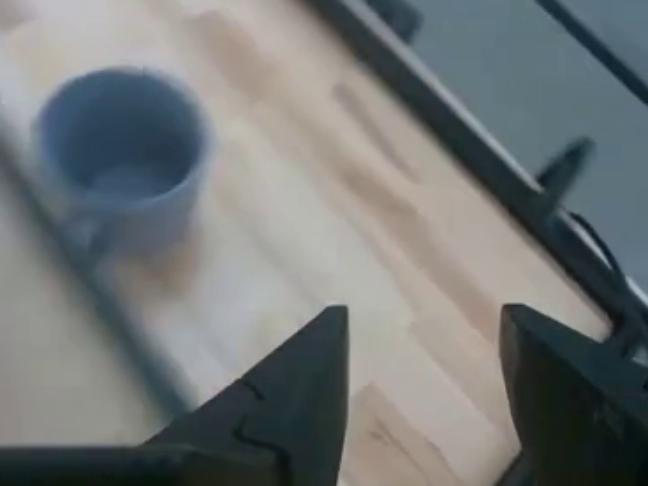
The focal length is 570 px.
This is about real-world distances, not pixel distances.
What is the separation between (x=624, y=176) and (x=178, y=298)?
1.558 m

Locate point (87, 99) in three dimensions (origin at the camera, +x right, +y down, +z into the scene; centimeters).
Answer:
(-13.2, -8.1, 32.9)

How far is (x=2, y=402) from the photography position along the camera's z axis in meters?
0.345

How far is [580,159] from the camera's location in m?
0.442

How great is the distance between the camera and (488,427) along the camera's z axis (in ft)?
1.283

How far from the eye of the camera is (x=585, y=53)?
174.3 centimetres

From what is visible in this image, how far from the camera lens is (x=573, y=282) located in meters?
0.446

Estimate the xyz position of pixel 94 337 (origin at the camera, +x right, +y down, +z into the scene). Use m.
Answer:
(-0.141, 0.058, 0.367)

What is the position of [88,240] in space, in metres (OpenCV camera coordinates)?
(-0.144, -0.002, 0.365)

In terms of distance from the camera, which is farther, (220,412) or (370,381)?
(370,381)

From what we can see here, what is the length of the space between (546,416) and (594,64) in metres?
1.943

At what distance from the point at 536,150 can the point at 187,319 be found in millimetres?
1399

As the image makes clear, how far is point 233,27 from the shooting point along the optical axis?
0.475 meters

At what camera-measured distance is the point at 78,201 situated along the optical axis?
0.979 ft

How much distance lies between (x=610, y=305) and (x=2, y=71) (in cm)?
48.8

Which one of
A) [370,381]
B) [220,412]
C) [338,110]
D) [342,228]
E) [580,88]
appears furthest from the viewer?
[580,88]

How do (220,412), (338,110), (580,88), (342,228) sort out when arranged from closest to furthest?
(220,412), (342,228), (338,110), (580,88)

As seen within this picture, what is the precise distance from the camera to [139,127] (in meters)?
0.361

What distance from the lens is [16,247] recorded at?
37.8 centimetres

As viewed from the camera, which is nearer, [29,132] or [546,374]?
[546,374]

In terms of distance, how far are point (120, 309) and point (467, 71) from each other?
1.461 m

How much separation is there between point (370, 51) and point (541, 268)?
0.756 feet
